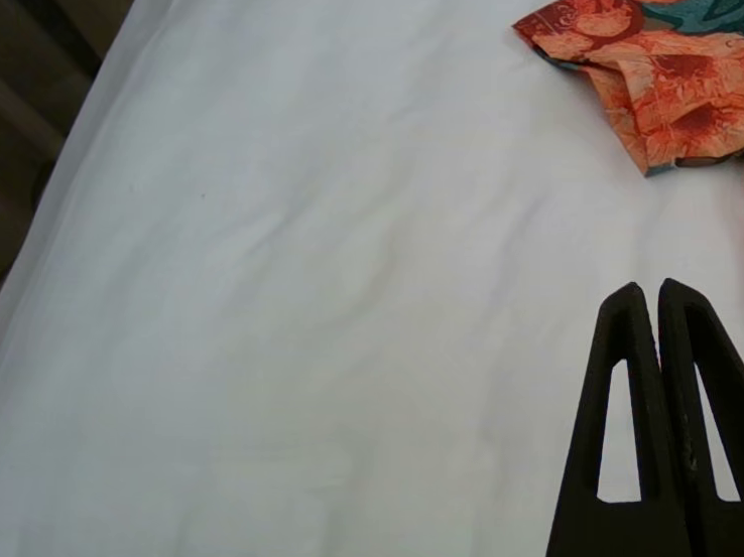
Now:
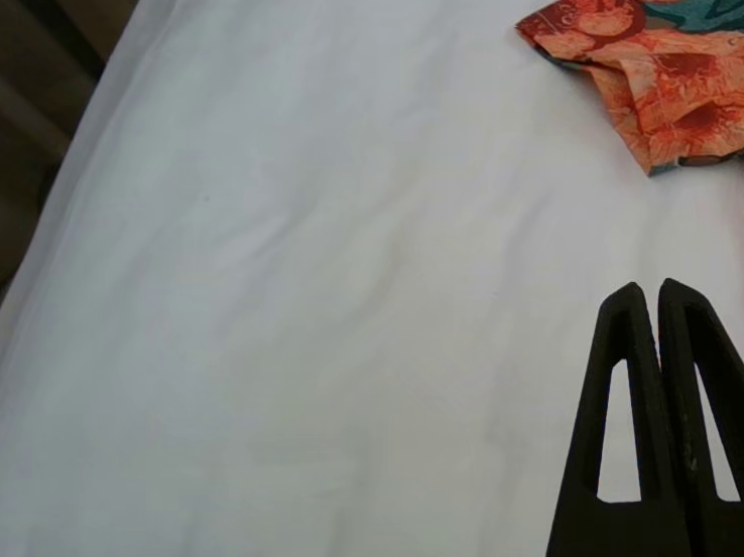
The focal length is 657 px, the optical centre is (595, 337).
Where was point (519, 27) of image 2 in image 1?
[517, 27]
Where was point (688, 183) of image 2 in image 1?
[684, 184]
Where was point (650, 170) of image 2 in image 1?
[647, 171]
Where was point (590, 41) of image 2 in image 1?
[588, 42]
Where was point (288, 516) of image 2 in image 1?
[284, 514]
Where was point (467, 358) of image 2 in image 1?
[463, 356]
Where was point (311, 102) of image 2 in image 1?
[308, 100]
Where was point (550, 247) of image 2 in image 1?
[547, 246]
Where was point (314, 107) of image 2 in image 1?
[311, 105]
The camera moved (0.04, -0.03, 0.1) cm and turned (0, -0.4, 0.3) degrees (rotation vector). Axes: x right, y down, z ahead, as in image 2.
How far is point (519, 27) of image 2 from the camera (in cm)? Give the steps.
Match in image 1: (517, 27)
Lens distortion: small
With the camera's turn undone = (517, 27) rotated by (0, 0.4, -0.3) degrees = (520, 28)
Parallax in x = 520 - 519 = 1 px, too small to triangulate
Depth: about 42.3 cm
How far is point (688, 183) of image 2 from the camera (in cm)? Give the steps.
Match in image 1: (684, 184)
Lens distortion: small
With the camera's turn undone = (684, 184) rotated by (0, 0.4, -0.3) degrees = (688, 183)
Parallax in x = 688 - 688 = 0 px, too small to triangulate
Depth: about 36.1 cm
